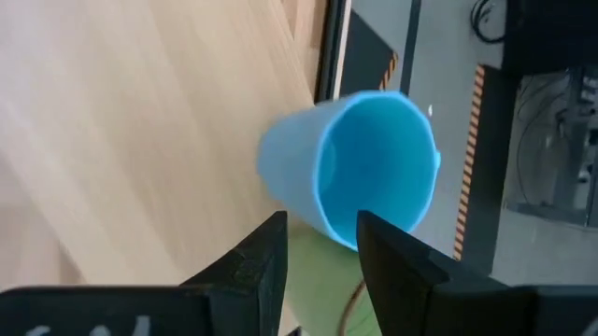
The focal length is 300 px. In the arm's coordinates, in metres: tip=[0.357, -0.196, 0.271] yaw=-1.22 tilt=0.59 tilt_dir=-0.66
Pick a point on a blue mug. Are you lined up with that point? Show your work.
Blue mug: pixel (349, 155)
Spot straight below the gripper: (222, 184)
Gap right in the image ≈ 0.091 m
Gap up in the image ≈ 0.022 m
Image right, in the arm's axes = (cos(yaw), sin(yaw)) = (cos(-1.22), sin(-1.22)) = (0.344, -0.939)
Image up, in the arm's axes = (-sin(yaw), cos(yaw)) = (0.939, 0.344)
Move = gap right * image right + gap up * image up = 0.091 * (0.344, -0.939) + 0.022 * (0.939, 0.344) = (0.052, -0.078) m
Goal = tip + move = (0.357, -0.196) + (0.052, -0.078) = (0.409, -0.274) m
Length of the move = sqrt(0.052^2 + (-0.078)^2) = 0.094 m
Lined up (within 0.02 m)? 0.094 >= 0.02, so no
